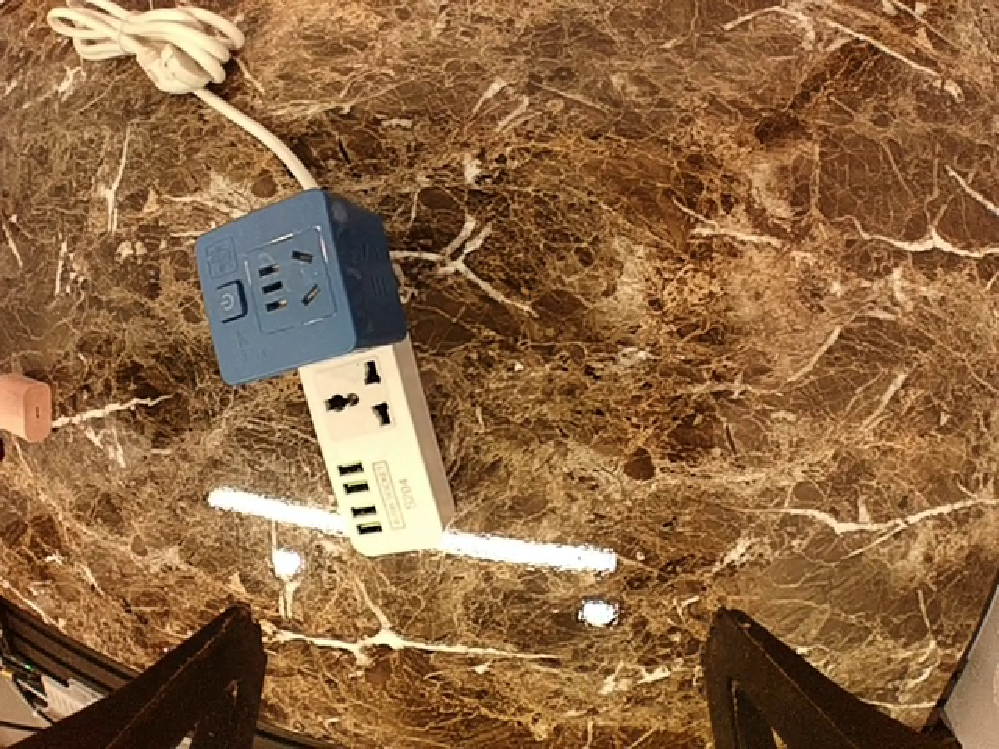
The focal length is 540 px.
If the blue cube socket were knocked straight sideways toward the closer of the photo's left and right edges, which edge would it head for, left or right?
left

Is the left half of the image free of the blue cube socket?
no

